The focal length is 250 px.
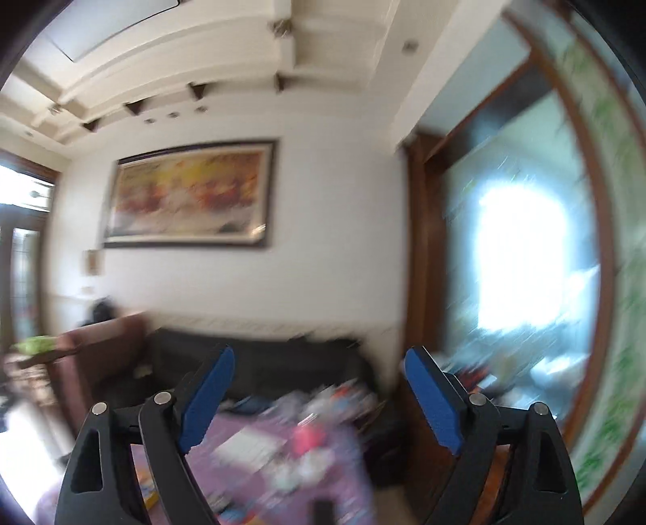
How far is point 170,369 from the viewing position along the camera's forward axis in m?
1.601

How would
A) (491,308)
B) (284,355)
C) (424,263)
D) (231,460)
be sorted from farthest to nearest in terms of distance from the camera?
(284,355) > (424,263) > (491,308) > (231,460)

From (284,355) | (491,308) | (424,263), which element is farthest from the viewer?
(284,355)

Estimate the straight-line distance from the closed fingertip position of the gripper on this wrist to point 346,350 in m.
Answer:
1.763

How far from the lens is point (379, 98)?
5.310 feet

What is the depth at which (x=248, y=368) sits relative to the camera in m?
1.689

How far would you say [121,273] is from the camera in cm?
186.7

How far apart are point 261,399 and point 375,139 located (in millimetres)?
2365

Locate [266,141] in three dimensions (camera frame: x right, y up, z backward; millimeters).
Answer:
(-468, 1226, -1938)

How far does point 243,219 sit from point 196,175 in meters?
0.660

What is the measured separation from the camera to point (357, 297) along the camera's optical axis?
200.8 cm

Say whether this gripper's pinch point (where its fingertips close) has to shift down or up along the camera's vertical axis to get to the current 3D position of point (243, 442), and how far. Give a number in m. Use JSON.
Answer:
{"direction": "down", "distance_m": 0.566}

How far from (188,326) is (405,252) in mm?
1982

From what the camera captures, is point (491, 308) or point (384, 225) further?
point (384, 225)

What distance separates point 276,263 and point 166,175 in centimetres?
140.7

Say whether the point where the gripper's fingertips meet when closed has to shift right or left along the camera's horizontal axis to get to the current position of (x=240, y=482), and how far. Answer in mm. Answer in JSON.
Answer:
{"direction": "left", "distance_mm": 240}

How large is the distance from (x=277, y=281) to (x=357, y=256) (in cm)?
67.9

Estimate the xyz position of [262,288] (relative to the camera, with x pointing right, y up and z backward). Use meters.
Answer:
(-0.454, -0.076, -1.961)

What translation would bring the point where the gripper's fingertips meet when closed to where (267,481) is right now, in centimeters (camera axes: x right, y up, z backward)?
(-16.0, -58.1, -42.6)

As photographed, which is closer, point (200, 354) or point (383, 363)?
point (200, 354)

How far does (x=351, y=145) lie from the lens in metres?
1.990

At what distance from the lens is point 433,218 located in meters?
1.557

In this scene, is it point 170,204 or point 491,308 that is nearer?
point 491,308

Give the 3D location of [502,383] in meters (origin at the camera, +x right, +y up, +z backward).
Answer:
(0.858, -0.491, -0.853)

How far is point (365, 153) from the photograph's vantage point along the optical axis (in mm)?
2001

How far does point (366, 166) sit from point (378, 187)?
22.2cm

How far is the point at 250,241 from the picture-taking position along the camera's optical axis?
6.373 ft
